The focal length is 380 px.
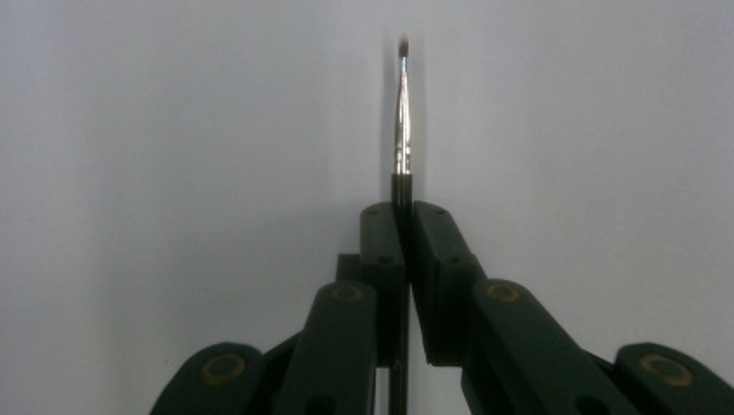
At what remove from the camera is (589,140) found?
0.119 meters

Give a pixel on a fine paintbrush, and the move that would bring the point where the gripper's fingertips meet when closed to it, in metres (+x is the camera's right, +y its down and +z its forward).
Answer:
[402, 111], offset (0.002, -0.036, 0.004)

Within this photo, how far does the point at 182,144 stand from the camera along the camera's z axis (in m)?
0.116

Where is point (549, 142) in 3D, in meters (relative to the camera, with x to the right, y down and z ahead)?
(0.058, -0.021, 0.119)

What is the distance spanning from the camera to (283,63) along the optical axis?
11.4 cm

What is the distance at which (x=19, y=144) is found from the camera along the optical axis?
0.376 ft

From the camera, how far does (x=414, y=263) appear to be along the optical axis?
0.305ft

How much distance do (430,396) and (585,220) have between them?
0.244 feet

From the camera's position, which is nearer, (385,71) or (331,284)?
(331,284)

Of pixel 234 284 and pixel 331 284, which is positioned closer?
pixel 331 284

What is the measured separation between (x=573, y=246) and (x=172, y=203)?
0.425 feet

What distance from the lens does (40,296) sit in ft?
0.393

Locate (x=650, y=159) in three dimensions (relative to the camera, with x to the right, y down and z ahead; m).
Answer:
(0.091, -0.015, 0.120)

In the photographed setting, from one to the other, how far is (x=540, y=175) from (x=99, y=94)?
0.457 feet

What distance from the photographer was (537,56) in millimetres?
116

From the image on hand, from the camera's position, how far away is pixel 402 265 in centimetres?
7.9

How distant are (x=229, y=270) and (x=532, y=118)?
107 mm
